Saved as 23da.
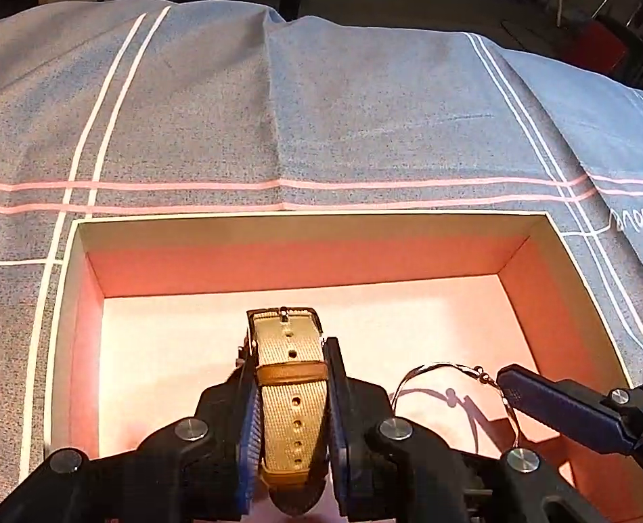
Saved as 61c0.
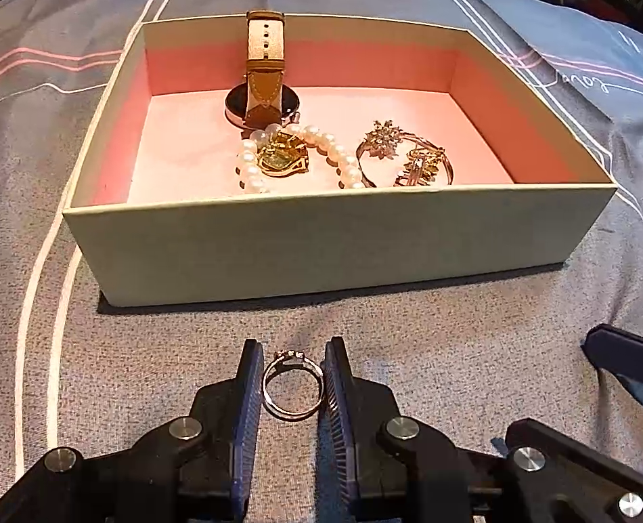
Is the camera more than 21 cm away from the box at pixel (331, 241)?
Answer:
no
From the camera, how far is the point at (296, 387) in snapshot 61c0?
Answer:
12.6 cm
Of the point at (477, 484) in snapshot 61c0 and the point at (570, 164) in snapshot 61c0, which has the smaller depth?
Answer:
the point at (477, 484) in snapshot 61c0
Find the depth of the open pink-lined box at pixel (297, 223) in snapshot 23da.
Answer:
14.4 cm
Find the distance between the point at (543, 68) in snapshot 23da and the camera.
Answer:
36.4 cm
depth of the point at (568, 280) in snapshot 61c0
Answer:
16.5 cm
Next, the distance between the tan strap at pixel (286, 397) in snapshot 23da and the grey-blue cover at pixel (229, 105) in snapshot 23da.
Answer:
18.4 cm
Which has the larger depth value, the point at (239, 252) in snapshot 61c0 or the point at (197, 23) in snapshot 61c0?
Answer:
the point at (197, 23) in snapshot 61c0
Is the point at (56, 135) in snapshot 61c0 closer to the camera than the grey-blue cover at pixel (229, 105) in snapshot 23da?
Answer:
yes
